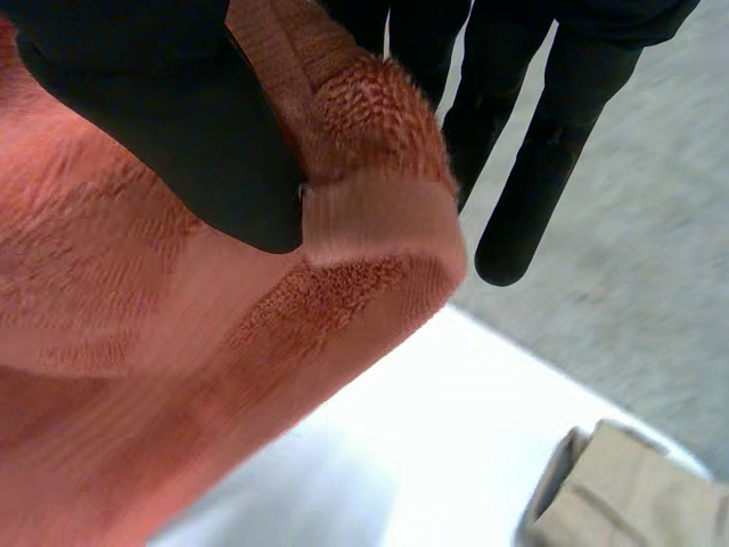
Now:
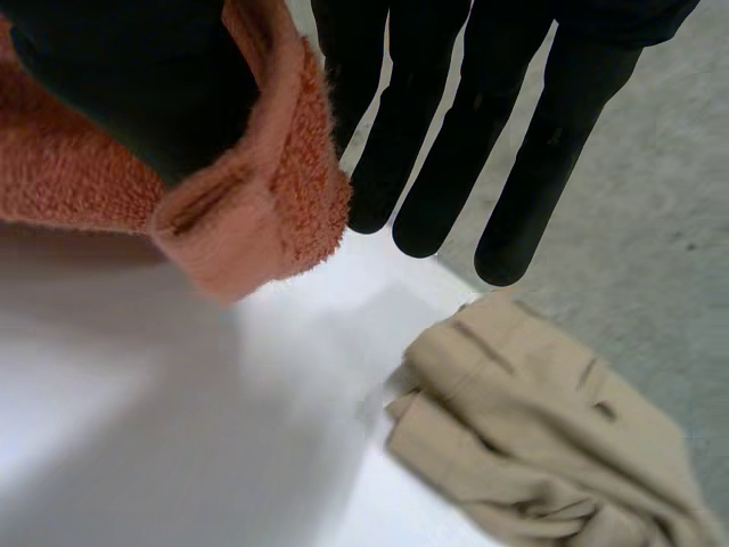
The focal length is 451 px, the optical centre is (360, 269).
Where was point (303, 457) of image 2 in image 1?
out of view
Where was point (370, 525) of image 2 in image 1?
out of view
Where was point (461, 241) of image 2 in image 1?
[557, 334]
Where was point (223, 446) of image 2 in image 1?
out of view
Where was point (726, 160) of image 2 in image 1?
out of view
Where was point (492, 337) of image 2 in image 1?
[615, 496]
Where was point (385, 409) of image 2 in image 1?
out of view
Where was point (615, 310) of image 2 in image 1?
out of view
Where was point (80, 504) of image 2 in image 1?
out of view
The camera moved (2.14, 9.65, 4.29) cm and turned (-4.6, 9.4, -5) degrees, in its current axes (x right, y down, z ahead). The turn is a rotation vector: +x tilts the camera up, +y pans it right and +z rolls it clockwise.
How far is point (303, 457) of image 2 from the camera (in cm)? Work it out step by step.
Match in image 1: out of view, so can't triangulate
Estimated depth ≈ 20.6 cm
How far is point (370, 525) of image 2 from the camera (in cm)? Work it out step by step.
Match in image 1: out of view, so can't triangulate
Estimated depth ≈ 19.6 cm
